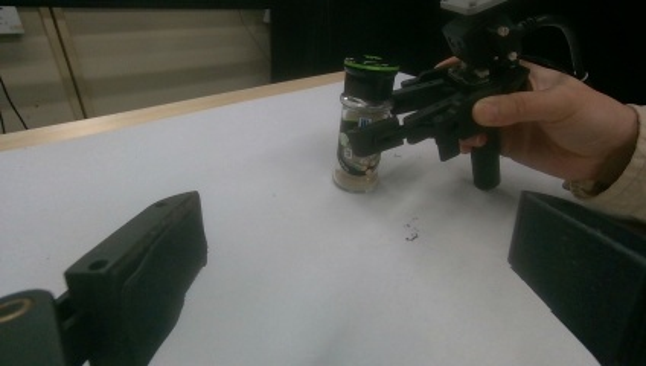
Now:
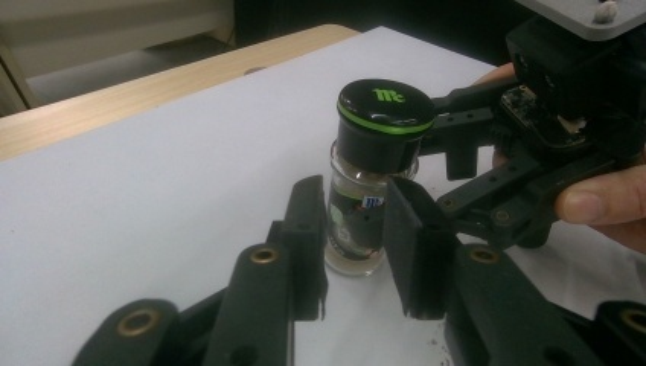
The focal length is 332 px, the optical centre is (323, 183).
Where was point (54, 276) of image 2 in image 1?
[162, 177]
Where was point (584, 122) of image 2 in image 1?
[488, 71]
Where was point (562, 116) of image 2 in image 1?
[477, 70]
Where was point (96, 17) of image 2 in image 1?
[159, 74]
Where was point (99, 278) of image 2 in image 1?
[190, 180]
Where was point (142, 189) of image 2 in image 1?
[214, 144]
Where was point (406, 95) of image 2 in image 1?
[383, 58]
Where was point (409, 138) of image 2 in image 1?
[384, 74]
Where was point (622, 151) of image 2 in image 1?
[505, 82]
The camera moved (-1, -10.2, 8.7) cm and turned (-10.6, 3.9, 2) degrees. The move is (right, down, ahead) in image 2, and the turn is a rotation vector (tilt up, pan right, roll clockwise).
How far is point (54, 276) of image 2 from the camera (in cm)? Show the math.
In image 1: (162, 177)
Lens distortion: small
Without the rotation = (162, 177) rotated by (10.6, -3.9, -2) degrees = (128, 120)
Parallax in y = 120 - 276 = -156 px
Pixels from centre = 120 - 183 = -63 px
Depth = (focal length × move down - pixels from centre × move ahead) / parallax = (332 × (-10.2) - (-63) × 8.7) / (-156) = (-3386.4 - (-548.1)) / (-156) = -2838.3 / (-156) = 18.2 cm
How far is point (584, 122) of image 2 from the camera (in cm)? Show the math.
In image 1: (488, 71)
Lens distortion: small
Without the rotation = (488, 71) rotated by (10.6, -3.9, -2) degrees = (468, -4)
Parallax in y = -4 - 122 = -126 px
Pixels from centre = -4 - 183 = -187 px
Depth = (focal length × move down - pixels from centre × move ahead) / parallax = (332 × (-10.2) - (-187) × 8.7) / (-126) = (-3386.4 - (-1626.9)) / (-126) = -1759.5 / (-126) = 14.0 cm
